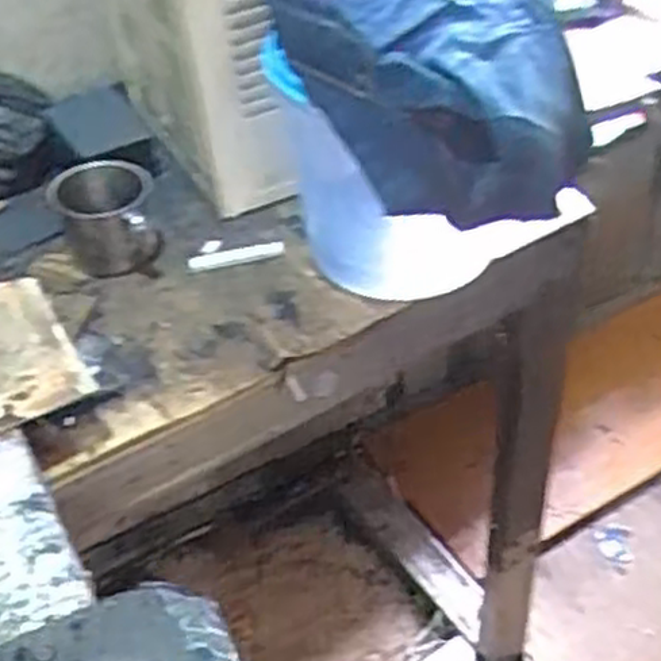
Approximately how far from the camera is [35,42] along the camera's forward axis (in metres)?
1.031

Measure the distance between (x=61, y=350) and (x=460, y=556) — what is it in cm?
93.7

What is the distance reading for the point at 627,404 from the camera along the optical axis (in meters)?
1.776

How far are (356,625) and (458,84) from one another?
3.397ft

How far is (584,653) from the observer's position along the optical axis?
146.4 centimetres

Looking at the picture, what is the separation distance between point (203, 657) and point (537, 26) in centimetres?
48.3

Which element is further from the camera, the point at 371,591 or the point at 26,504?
the point at 371,591

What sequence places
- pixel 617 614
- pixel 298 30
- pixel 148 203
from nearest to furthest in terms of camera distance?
pixel 298 30 < pixel 148 203 < pixel 617 614

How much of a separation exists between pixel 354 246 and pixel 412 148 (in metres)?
0.306

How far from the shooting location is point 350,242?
94.5 centimetres

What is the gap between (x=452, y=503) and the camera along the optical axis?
1.536 metres

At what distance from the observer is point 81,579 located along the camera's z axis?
1.902 ft

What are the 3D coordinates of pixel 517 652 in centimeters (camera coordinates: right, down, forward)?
(27.7, 47.8, 141.2)

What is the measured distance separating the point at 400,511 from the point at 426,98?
1025 millimetres

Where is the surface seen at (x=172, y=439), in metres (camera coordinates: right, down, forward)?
(-0.122, 0.085, 0.746)

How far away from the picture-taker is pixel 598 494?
1649 millimetres

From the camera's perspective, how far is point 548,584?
5.062 ft

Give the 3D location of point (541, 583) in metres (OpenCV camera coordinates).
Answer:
(0.342, 0.409, 1.538)

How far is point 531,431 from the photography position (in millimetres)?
1148

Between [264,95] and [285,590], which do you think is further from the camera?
[285,590]

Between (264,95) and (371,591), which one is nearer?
(264,95)

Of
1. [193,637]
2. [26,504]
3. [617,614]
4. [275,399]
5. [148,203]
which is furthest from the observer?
[617,614]

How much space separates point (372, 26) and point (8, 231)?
1.358 ft
